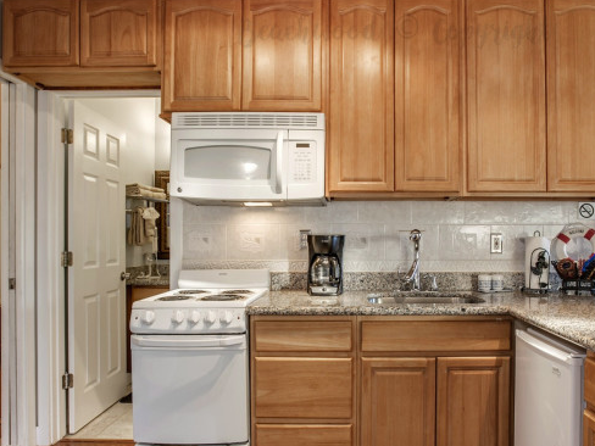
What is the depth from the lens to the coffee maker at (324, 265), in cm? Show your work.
Opposite edges: (326, 234), (325, 295)
Physical size across the view ≈ 32.4 cm
Size in the image = √((326 - 325)² + (295 - 234)²) = 61 px
Focal length ≈ 480 px
Distance = focal length · physical size / size in the image = 480 · 32.4 / 61 = 255.0 cm
